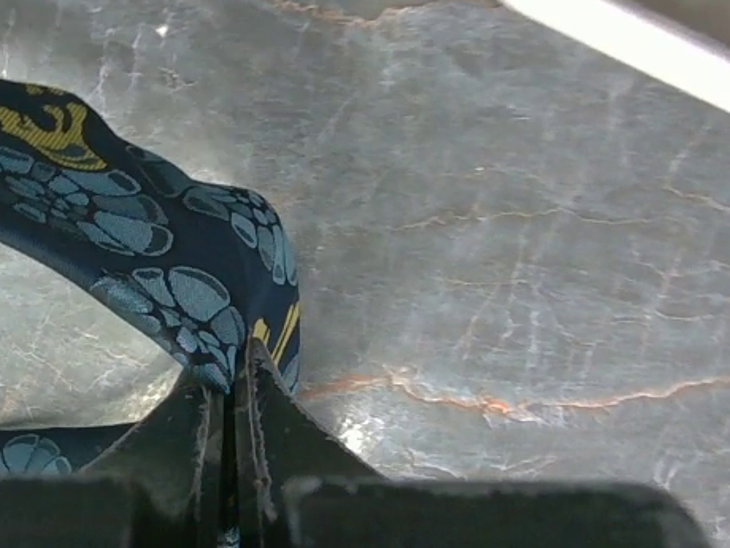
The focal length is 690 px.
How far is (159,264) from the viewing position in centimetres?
12.3

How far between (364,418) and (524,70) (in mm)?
121

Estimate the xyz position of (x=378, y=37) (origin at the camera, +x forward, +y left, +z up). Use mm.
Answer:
(172, -3, 58)

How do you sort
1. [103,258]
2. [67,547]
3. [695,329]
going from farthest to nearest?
[695,329] → [103,258] → [67,547]

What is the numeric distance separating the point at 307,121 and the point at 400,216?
0.039 meters

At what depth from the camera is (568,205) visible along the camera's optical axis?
0.671ft

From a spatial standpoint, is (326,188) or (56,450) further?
(56,450)

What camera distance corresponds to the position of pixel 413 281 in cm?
21.1

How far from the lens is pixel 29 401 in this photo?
0.216 meters

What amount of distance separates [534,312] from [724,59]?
12.9 centimetres

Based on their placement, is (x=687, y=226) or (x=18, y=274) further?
(x=687, y=226)

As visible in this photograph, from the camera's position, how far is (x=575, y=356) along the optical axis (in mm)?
234

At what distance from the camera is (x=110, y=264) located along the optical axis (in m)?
0.116

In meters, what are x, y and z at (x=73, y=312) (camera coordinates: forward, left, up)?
(0.200, 0.090, -0.012)

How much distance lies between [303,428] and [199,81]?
0.109 m

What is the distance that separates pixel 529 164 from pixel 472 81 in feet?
0.096

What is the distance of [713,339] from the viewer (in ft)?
0.777

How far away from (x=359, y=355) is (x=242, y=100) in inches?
3.55

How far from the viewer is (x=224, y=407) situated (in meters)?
0.103

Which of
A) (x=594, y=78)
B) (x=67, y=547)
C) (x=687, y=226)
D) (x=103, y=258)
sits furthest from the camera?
(x=687, y=226)

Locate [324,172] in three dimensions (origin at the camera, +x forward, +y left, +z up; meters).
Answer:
(0.189, 0.012, 0.028)

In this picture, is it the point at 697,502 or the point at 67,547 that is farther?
the point at 697,502

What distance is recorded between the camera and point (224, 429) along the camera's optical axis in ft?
0.310
